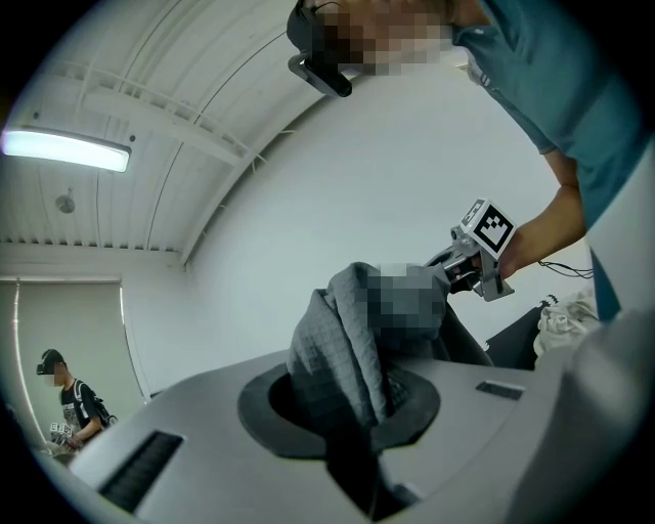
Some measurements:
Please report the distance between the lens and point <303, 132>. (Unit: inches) 40.3 in
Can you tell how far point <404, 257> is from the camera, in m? 0.778 m
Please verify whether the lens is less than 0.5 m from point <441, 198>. nope
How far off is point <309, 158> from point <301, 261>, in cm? 76.0 cm
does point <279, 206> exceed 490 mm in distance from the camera yep
